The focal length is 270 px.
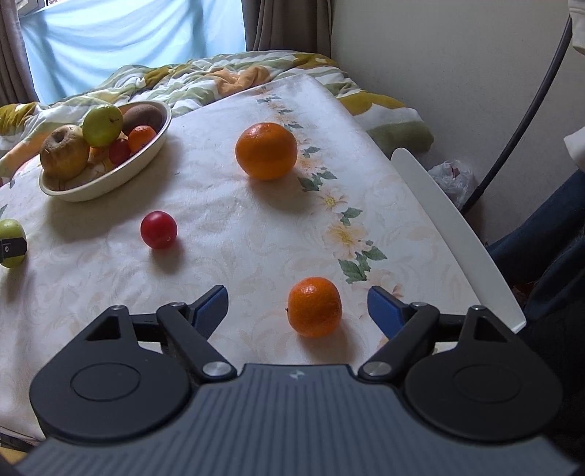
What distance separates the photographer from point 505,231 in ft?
1.798

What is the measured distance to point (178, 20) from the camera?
1.025 metres

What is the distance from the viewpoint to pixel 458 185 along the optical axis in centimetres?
63.2

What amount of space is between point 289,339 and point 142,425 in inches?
5.25

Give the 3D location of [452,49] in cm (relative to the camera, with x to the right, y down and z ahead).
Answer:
(42.3, -47.4, 53.0)

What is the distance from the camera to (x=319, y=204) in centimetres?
23.4

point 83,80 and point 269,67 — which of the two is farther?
point 83,80

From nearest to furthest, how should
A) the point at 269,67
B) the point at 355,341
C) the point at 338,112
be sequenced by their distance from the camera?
the point at 355,341, the point at 338,112, the point at 269,67

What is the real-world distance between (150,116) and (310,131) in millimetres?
196

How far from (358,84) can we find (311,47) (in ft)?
1.363

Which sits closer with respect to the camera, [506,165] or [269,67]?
[506,165]

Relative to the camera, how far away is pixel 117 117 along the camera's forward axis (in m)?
0.246

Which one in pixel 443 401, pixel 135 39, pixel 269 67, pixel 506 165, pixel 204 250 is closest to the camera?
pixel 443 401

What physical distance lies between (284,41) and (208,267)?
1387 mm

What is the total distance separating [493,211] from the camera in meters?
0.579

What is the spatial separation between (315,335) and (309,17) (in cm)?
145.7

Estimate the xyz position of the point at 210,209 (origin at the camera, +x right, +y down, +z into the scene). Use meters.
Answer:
(-0.074, -0.014, 0.229)

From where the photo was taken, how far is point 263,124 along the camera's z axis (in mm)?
234

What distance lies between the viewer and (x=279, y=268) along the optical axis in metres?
0.194

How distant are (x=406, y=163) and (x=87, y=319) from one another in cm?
30.0

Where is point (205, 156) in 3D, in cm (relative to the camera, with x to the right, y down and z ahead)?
(-9.7, -7.3, 27.7)

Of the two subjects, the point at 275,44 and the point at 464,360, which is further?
the point at 275,44

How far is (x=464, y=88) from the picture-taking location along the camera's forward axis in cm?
55.3
